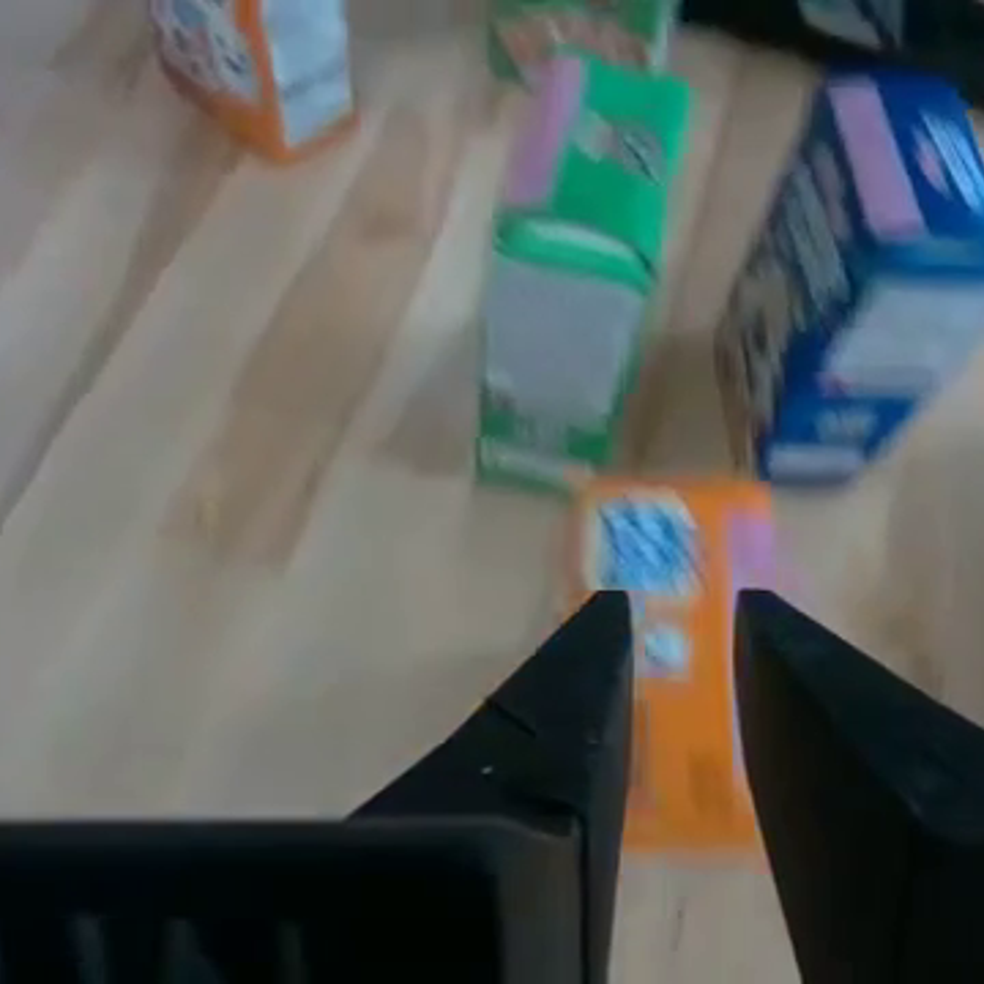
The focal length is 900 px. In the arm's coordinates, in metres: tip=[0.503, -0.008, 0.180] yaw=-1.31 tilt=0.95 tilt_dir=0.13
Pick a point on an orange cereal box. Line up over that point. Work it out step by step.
Orange cereal box: pixel (255, 64)
Spot straight below the gripper: (553, 882)
Error right in the image ~ -0.127 m
Error up in the image ~ 0.261 m
Image right, in the arm's axes = (cos(yaw), sin(yaw)) = (cos(-1.31), sin(-1.31)) = (0.258, -0.966)
Image up, in the arm's axes = (-sin(yaw), cos(yaw)) = (0.966, 0.258)
Move = error right * image right + error up * image up = -0.127 * (0.258, -0.966) + 0.261 * (0.966, 0.258) = (0.219, 0.190) m
Goal = tip + move = (0.503, -0.008) + (0.219, 0.190) = (0.722, 0.182) m
Length of the move = sqrt(0.219**2 + 0.190**2) = 0.290 m
Lined up before the move (within 0.02 m)? 0.290 >= 0.02, so no
